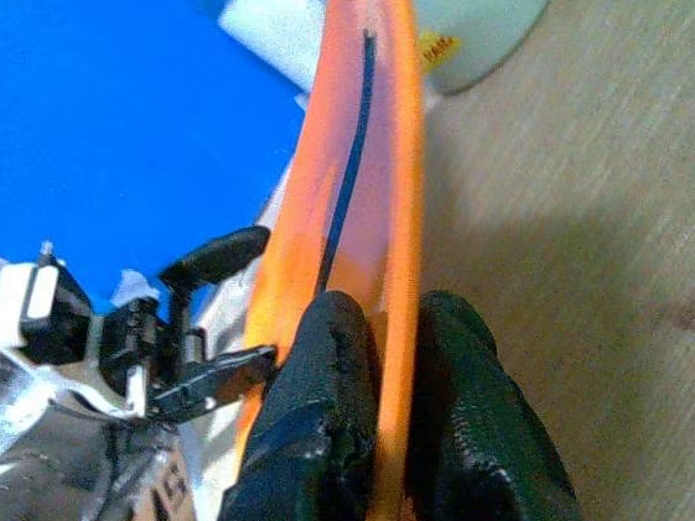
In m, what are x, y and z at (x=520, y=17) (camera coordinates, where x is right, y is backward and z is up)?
(0.070, -0.205, 0.099)

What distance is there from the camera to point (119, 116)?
35.4 cm

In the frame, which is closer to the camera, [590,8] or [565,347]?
[565,347]

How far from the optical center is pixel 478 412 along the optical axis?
61mm

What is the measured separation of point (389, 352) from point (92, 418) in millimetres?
278

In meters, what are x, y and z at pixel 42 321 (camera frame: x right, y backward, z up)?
(-0.140, -0.228, -0.028)

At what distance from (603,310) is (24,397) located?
308 millimetres

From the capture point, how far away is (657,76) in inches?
5.99

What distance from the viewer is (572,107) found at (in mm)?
176

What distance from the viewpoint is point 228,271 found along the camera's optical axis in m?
0.292

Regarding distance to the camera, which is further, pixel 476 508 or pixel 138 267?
pixel 138 267

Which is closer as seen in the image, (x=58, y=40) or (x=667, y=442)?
(x=667, y=442)

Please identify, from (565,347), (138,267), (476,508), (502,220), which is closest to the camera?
(476,508)

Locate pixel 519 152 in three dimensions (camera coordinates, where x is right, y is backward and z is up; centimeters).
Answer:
(6.4, -18.7, 4.0)

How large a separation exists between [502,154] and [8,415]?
310mm

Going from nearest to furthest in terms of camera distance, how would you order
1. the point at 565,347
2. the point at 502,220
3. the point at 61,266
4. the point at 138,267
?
the point at 565,347, the point at 502,220, the point at 61,266, the point at 138,267

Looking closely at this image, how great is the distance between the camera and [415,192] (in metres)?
0.069

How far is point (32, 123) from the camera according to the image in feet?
1.116

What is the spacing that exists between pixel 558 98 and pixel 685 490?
0.135m

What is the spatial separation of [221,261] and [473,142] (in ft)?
0.505

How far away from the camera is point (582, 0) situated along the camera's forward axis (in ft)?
0.639

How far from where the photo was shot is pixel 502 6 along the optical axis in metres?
0.201
